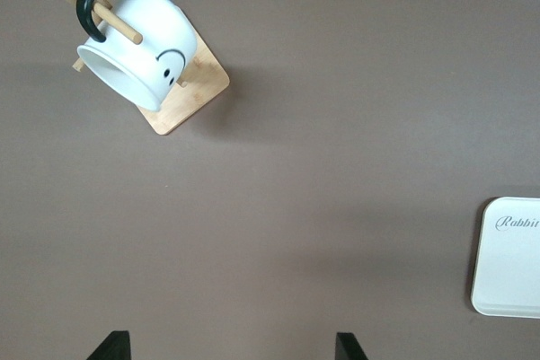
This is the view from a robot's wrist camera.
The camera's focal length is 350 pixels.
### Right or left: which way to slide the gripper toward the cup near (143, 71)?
left

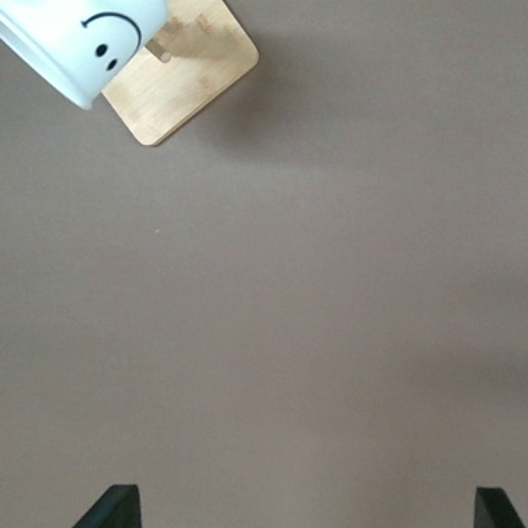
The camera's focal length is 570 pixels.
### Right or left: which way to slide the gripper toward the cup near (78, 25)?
left

